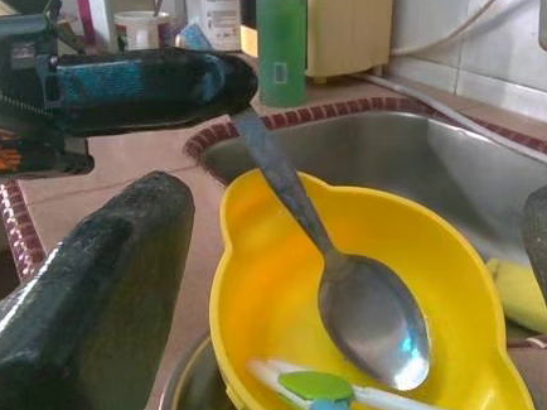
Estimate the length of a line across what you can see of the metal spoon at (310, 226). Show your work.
Physical size ≈ 12.8 cm
Endpoints: (236, 114), (417, 386)
Size in pixels = sqrt((417 - 236)^2 + (386 - 114)^2) = 327 px
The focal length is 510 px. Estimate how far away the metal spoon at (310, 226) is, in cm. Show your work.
Depth = focal length * physical size / size in pixels = 510 * 12.8 / 327 = 20.0 cm
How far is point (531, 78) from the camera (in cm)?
63.3
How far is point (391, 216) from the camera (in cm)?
23.1
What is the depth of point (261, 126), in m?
0.207
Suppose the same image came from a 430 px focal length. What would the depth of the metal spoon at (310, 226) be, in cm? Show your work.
Depth = focal length * physical size / size in pixels = 430 * 12.8 / 327 = 16.8 cm
